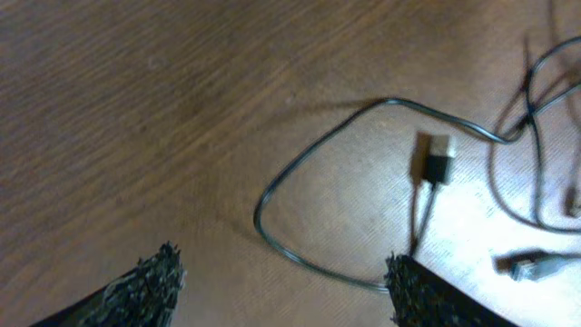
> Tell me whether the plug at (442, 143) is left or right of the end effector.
right
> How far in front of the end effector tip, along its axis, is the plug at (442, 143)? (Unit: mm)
93
